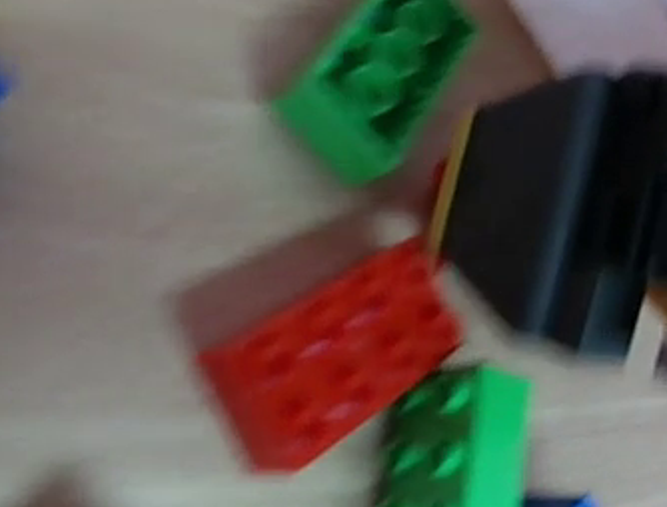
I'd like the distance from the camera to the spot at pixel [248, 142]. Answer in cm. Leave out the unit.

21.1

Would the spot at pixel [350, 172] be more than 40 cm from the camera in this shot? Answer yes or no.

No.

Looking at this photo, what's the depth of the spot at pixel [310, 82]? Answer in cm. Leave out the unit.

20.0

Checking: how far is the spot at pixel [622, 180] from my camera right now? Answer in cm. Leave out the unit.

16.8

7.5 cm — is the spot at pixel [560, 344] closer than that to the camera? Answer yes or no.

No.

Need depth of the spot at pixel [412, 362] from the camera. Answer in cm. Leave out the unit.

20.3

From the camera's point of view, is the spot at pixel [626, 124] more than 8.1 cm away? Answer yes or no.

Yes.

